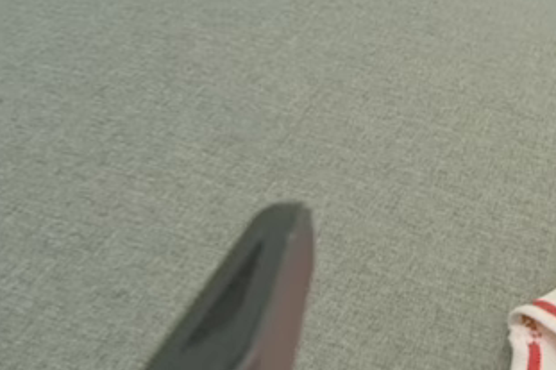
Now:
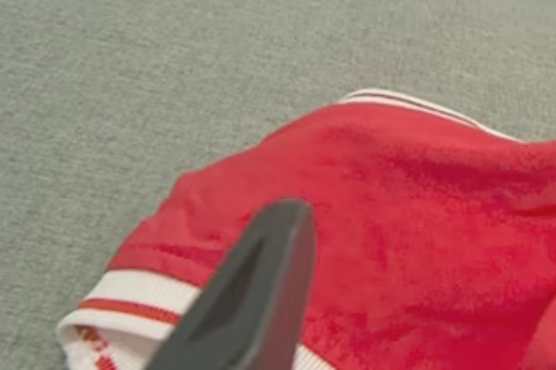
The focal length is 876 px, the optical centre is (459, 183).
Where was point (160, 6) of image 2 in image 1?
[534, 81]
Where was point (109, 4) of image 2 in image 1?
[494, 77]
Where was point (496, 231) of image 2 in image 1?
out of view
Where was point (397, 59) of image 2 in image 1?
out of view
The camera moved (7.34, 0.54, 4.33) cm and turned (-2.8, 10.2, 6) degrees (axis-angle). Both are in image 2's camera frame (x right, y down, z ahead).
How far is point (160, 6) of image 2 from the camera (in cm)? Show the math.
In image 1: (534, 81)
Lens distortion: small
With the camera's turn undone = (534, 81) rotated by (2.8, -10.2, -6) degrees = (364, 38)
Parallax in x = 364 - 160 = 204 px
Pixels from centre = 364 - 459 = -95 px
Depth = (focal length * move right - pixels from centre * move ahead) / parallax = (876 * 7.34 - (-95) * 4.33) / 204 = (6429.84 - (-411.35)) / 204 = 6841.19 / 204 = 33.5 cm
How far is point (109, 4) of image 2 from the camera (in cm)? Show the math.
In image 1: (494, 77)
Lens distortion: small
With the camera's turn undone = (494, 77) rotated by (2.8, -10.2, -6) degrees = (323, 37)
Parallax in x = 323 - 109 = 214 px
Pixels from centre = 323 - 459 = -136 px
Depth = (focal length * move right - pixels from centre * move ahead) / parallax = (876 * 7.34 - (-136) * 4.33) / 214 = (6429.84 - (-588.88)) / 214 = 7018.72 / 214 = 32.8 cm
